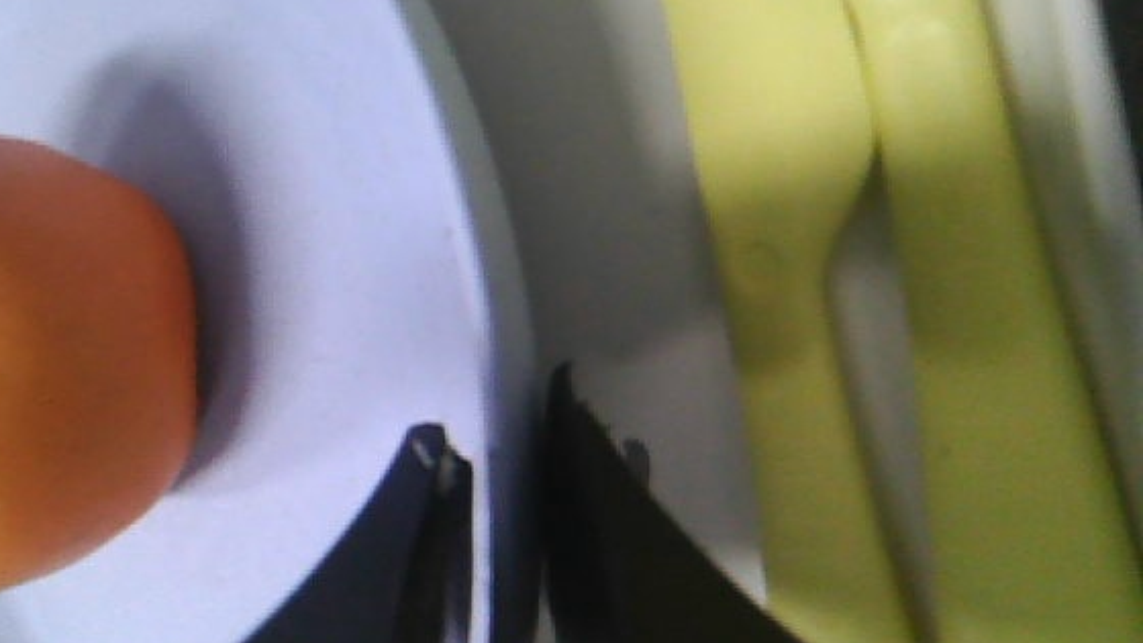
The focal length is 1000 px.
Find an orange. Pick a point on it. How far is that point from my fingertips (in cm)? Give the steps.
Where the fingertips would meet: at (509, 495), depth ≈ 11.7 cm
Orange: at (15, 299), depth ≈ 12.9 cm
Forward = object depth − fingertip depth = 12.9 − 11.7 = 1.2 cm
Right of the fingertips ≈ -6.3 cm
Down from the fingertips ≈ -2.2 cm
Straight-line distance = √(forward² + right² + down²) = √(1.2² + (-6.3)² + (-2.2)²) = 6.8 cm
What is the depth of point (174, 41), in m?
0.166
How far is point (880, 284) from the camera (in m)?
0.111
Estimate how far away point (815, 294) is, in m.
0.115
